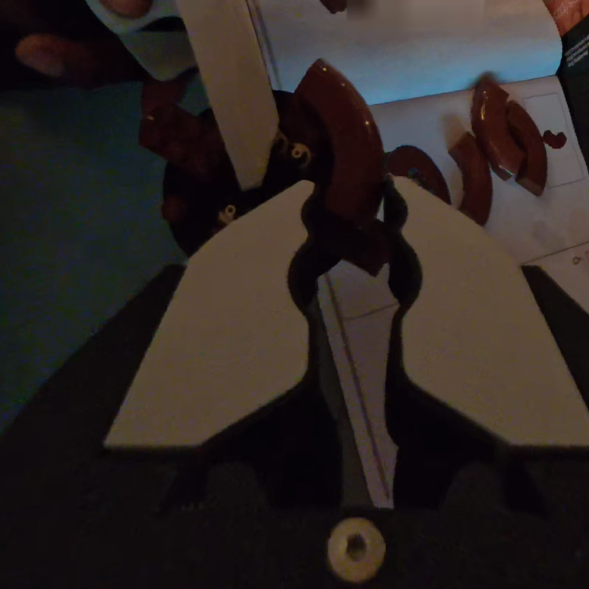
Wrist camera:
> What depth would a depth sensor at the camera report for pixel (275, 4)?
Somewhere near 22.4 cm.
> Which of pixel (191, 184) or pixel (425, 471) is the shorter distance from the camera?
Pixel (191, 184) is closer to the camera.
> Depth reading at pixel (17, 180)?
The depth is 20.9 cm.
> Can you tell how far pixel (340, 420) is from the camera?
It's roughly 22.5 cm from the lens.
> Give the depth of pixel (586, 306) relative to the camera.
I'd say 24.6 cm.
